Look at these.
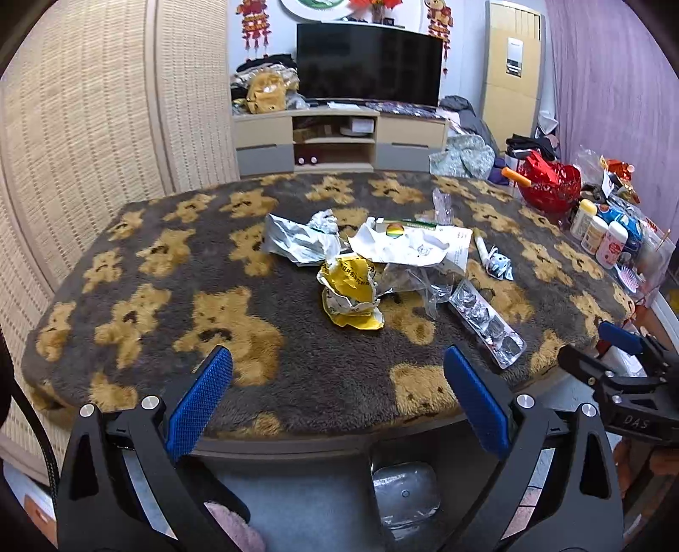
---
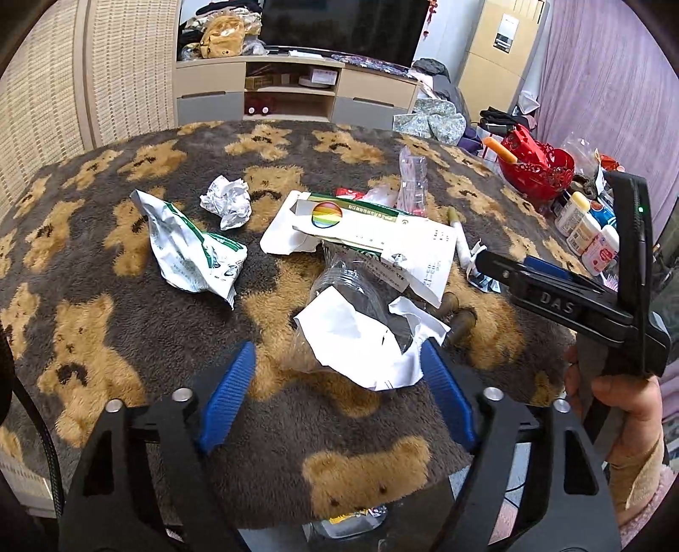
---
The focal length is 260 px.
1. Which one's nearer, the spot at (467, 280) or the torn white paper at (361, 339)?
The torn white paper at (361, 339).
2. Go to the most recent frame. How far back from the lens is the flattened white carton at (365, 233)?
Roughly 6.7 inches.
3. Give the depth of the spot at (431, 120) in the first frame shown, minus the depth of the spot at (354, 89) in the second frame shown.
7.5 inches.
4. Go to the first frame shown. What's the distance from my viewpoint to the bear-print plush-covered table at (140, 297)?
Roughly 11.0 inches.
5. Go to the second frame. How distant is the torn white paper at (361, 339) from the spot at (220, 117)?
Roughly 59.7 inches.
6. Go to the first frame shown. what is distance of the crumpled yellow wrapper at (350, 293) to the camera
Roughly 9.3 inches.
